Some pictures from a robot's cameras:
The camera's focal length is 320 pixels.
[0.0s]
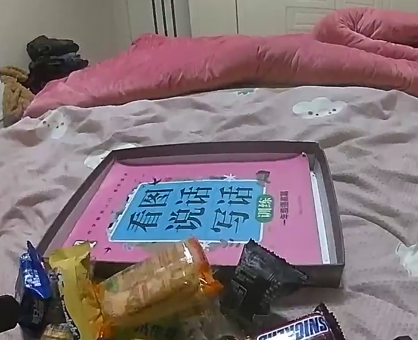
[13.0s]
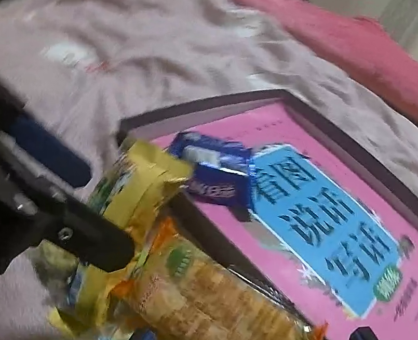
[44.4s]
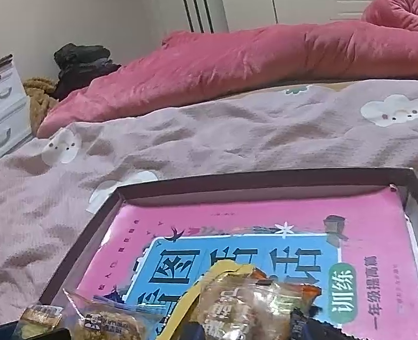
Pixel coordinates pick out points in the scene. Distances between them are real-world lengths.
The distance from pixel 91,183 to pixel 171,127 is 5.8 inches.
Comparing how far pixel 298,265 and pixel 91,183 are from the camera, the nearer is pixel 298,265.
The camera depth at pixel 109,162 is 18.4 inches.
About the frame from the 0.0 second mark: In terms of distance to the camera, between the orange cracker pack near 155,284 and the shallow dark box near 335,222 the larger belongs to the shallow dark box.
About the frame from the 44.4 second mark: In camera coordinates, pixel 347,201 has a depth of 10.2 inches.
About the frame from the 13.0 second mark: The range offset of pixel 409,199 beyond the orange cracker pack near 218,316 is 6.8 inches.
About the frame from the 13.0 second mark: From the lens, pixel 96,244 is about 4.3 inches away.
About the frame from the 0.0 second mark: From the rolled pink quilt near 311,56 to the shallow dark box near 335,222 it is 24.7 inches.
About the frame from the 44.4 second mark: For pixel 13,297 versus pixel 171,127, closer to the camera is pixel 13,297.
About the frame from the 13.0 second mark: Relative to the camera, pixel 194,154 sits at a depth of 9.3 inches.
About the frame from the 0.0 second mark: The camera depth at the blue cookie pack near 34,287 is 8.9 inches.
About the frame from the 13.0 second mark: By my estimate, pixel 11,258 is 2.6 inches from the camera.
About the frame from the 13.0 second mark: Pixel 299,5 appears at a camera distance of 32.2 inches.
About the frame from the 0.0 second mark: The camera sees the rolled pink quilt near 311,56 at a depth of 30.5 inches.
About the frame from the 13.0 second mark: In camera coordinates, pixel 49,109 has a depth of 10.8 inches.
